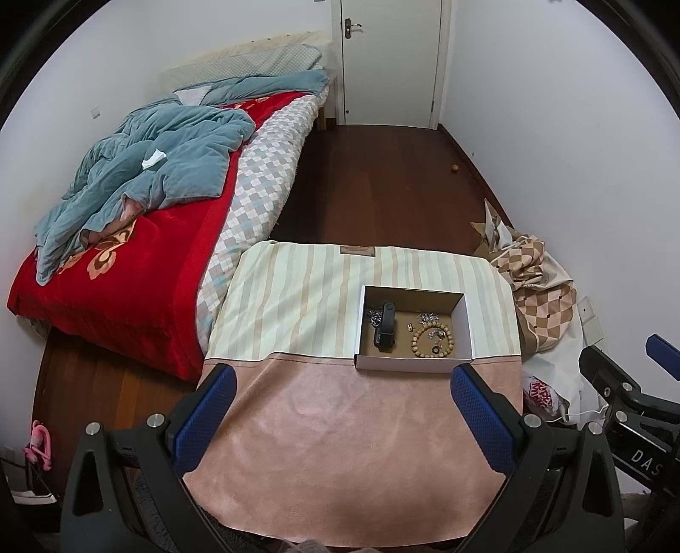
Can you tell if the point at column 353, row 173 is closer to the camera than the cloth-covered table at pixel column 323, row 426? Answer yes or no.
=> no
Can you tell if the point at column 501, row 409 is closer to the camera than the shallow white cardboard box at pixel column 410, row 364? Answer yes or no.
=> yes
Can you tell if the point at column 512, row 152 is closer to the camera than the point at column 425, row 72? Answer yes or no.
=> yes
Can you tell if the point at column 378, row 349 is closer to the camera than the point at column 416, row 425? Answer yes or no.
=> no
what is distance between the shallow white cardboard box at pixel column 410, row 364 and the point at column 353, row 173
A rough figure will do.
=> Best guess: 142 cm.
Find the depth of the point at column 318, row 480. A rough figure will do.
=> It's 31 cm away.
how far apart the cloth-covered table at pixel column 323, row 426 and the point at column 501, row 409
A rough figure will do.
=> About 34 cm, straight-line.
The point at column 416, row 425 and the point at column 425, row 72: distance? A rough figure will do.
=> 238 cm
